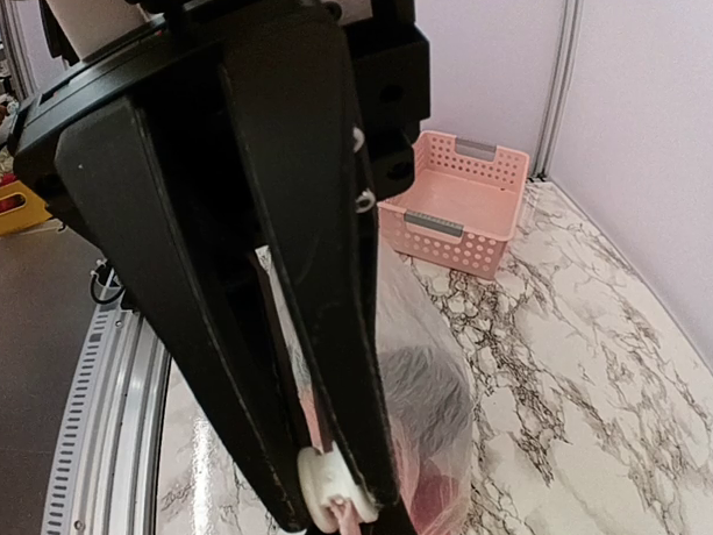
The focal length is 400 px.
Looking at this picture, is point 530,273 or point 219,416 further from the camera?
point 530,273

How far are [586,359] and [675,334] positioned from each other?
0.183 metres

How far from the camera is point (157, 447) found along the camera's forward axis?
356 millimetres

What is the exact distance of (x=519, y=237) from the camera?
62.3cm

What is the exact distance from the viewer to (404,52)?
0.086 meters

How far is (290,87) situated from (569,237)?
68.5 centimetres

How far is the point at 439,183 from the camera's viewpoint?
0.737 metres

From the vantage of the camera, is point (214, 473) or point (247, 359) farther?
point (214, 473)

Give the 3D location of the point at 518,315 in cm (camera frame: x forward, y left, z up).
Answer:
(49.8, -21.3, -6.4)

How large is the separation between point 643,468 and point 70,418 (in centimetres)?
65.3

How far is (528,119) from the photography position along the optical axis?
76.6cm

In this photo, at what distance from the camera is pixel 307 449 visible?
0.202 feet

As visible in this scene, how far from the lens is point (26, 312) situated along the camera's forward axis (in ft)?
1.590

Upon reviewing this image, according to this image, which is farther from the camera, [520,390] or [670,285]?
[670,285]

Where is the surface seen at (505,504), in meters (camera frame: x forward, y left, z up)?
(0.318, -0.142, -0.224)

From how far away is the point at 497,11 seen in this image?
60.7cm

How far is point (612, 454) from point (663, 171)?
1.431 ft
